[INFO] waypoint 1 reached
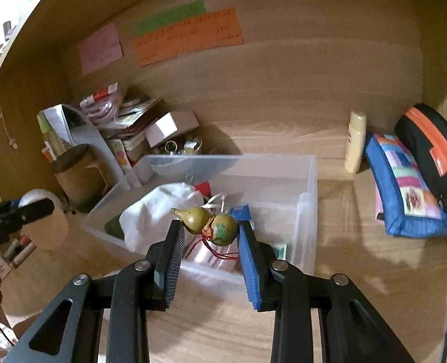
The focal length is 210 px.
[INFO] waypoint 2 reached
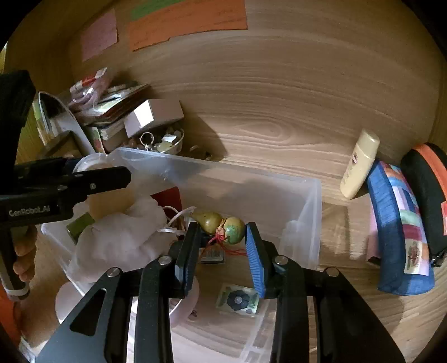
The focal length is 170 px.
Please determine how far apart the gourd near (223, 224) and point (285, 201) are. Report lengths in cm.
It's about 7.4 centimeters.
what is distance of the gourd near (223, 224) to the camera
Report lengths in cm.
That's 11.4 centimeters.
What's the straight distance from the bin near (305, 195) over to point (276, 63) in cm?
My estimate is 16.8 centimeters.
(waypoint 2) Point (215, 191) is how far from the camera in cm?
18.7 centimeters from the camera.
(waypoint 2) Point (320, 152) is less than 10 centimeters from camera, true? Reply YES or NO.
NO
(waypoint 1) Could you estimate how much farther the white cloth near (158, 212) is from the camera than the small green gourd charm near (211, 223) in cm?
The white cloth near (158, 212) sits 8.0 centimeters further back.
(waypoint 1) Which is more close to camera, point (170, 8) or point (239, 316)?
I'd say point (239, 316).
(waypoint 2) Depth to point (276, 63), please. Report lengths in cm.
Approximately 17.1 centimeters.
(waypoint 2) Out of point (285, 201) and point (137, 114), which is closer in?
Point (285, 201) sits closer.
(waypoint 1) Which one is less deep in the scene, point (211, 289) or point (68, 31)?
It's point (211, 289).
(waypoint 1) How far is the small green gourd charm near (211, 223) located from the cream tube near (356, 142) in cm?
About 26.8 centimeters.
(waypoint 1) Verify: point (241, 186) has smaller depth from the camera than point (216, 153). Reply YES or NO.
YES
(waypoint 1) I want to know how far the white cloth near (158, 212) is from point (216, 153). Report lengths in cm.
About 23.7 centimeters.
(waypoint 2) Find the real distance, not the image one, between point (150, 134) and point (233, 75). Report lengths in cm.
Close to 14.8 centimeters.
